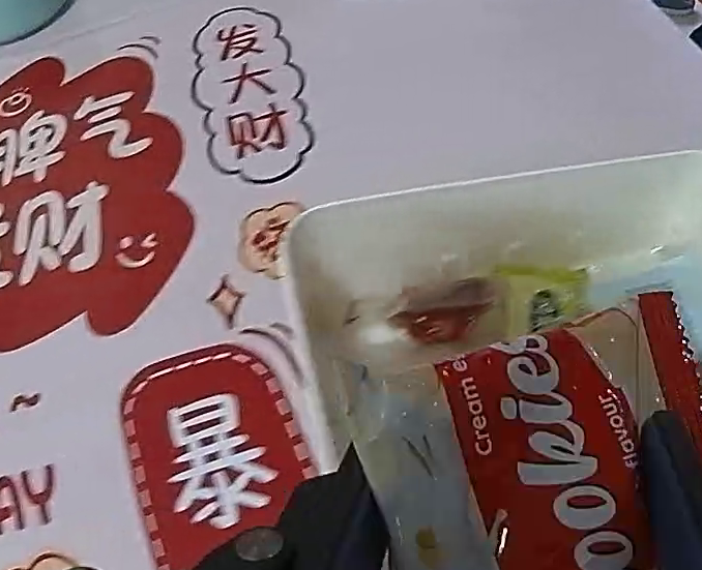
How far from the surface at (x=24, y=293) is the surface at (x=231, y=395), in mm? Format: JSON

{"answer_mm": 163}

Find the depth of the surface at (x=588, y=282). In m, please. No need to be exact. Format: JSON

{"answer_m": 0.33}

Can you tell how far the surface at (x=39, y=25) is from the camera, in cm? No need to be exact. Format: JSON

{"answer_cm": 54}

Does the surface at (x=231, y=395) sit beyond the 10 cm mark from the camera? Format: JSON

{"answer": true}

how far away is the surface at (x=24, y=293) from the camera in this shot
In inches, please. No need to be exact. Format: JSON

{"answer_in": 15}

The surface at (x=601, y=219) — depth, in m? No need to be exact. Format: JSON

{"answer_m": 0.33}

